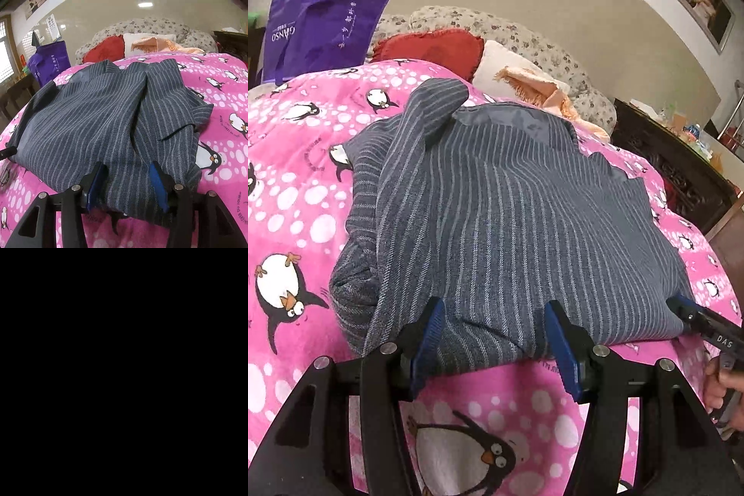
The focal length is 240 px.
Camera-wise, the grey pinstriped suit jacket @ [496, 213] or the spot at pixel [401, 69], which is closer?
The grey pinstriped suit jacket @ [496, 213] is nearer the lens.
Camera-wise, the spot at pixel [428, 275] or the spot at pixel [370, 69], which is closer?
The spot at pixel [428, 275] is nearer the lens.
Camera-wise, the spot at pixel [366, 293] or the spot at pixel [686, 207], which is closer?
The spot at pixel [366, 293] is nearer the lens.
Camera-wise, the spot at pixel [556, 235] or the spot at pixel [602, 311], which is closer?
The spot at pixel [602, 311] is nearer the lens.
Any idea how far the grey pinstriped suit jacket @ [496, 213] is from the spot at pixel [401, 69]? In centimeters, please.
approx 32.1 cm
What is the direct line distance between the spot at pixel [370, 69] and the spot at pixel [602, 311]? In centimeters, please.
That's roughly 43.7 cm.
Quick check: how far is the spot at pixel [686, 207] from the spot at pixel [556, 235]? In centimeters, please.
roughly 100.1 cm
